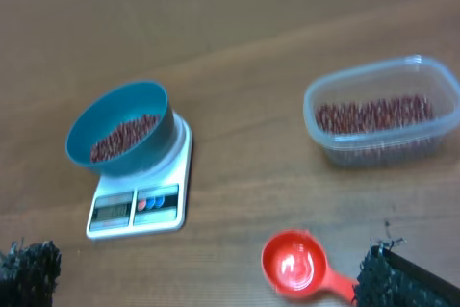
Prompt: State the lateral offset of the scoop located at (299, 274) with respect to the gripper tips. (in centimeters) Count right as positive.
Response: 8.6

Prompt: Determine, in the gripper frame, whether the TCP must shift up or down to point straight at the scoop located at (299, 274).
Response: down

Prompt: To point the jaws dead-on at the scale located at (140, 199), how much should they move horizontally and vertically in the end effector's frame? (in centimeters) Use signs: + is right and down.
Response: (-10.7, 18.5)

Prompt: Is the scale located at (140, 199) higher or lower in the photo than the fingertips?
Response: higher

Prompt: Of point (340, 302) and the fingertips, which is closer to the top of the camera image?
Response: the fingertips

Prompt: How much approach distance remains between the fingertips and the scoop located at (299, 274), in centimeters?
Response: 16.0

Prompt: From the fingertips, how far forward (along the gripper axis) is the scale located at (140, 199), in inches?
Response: 12.0

